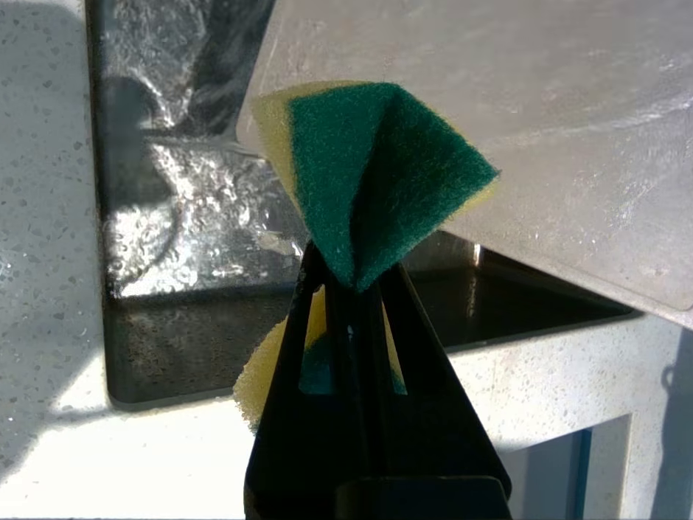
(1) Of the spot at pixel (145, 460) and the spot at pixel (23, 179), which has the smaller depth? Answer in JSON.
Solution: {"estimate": "spot at pixel (23, 179)"}
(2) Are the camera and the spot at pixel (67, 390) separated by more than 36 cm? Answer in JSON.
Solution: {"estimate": false}
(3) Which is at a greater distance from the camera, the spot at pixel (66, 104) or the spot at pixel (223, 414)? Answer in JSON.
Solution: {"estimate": "spot at pixel (223, 414)"}
